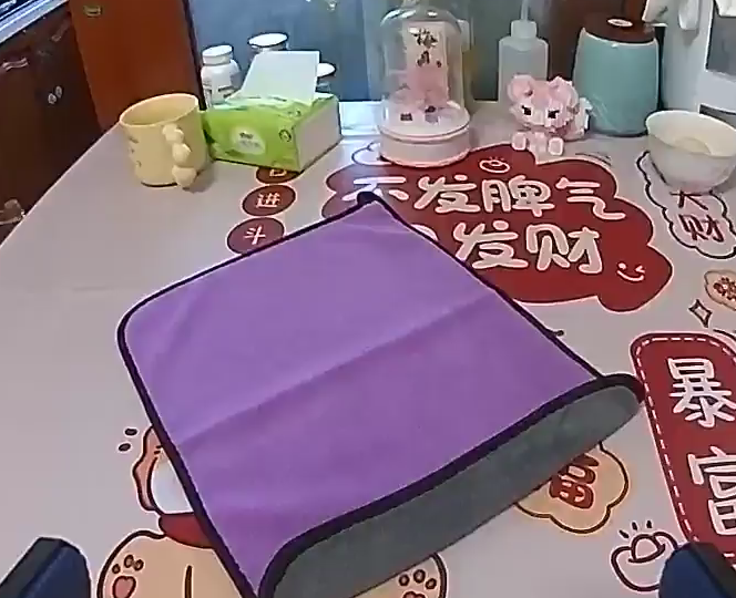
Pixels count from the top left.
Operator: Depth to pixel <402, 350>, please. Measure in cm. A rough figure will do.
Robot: about 52 centimeters
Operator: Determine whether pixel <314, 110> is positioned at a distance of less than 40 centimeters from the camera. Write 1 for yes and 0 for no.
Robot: 0
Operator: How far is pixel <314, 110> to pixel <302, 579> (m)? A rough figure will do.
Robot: about 0.55 meters
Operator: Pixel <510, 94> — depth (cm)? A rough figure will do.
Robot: about 77 centimeters
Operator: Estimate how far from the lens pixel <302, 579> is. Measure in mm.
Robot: about 352 millimeters
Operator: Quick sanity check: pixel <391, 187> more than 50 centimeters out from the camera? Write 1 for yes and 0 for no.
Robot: 1
